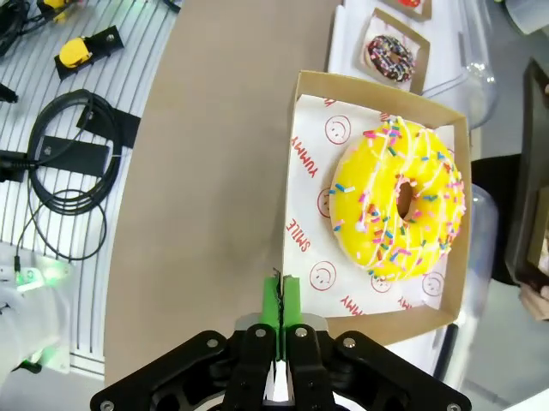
Question: Work out how far the surface at <159, 121> is from the camera's viewpoint. (in mm) Roughly is fine. Answer in a sentence.
Answer: The depth is 405 mm.

Question: depth from camera for the surface at <51, 292>
(in mm) Roughly is fine. Answer in a sentence.
Answer: It's 466 mm away.

Question: What's the range from the camera to the surface at <183, 210> in mm? Roughly is fine. Answer in a sentence.
Answer: I'd estimate 414 mm.

Question: What's the camera depth reading for the surface at <192, 67> in mm? Roughly is fine. Tell me briefly.
Answer: 415 mm from the camera.

Question: The surface at <339, 146>: less than 100 mm from camera?
Answer: nope

Question: dist the surface at <273, 92> to the surface at <183, 210> in mm? Roughly is fine. Answer in a sentence.
Answer: The distance is about 218 mm.

Question: From where this photo was taken, how far away is the surface at <273, 92> in mm? Roughly is fine. Tell me briefly.
Answer: 443 mm, roughly.

